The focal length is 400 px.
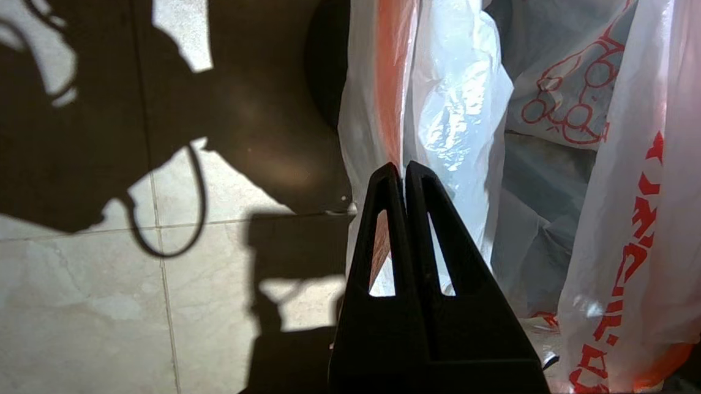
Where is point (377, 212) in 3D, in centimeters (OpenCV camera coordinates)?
(0.8, 0.5, 11.7)

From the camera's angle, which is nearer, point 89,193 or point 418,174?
point 418,174

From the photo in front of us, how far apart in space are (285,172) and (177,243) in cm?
13.4

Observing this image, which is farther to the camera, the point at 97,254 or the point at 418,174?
the point at 97,254

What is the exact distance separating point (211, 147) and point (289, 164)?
0.081m

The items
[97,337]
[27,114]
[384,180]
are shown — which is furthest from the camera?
[97,337]

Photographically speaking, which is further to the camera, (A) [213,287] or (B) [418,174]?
(A) [213,287]

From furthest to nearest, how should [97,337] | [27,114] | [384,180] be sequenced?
[97,337] > [27,114] > [384,180]

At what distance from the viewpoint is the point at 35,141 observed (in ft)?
1.147

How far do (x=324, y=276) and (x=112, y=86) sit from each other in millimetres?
300

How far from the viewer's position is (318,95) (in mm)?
414

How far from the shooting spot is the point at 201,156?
40.1cm

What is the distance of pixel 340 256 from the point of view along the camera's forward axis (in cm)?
49.6

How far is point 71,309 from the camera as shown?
1.343 feet

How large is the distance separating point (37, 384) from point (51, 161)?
0.796ft

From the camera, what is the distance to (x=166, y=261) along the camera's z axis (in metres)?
0.425

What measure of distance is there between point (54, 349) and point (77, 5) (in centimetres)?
33.3

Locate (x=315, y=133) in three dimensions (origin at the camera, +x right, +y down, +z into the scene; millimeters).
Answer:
(-38, -69, 431)

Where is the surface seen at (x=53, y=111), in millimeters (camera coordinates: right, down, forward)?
(-253, -73, 346)

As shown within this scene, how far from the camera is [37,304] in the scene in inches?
15.63

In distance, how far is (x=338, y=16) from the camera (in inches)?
15.30

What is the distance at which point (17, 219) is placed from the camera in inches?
14.40

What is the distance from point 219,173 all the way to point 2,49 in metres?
0.190
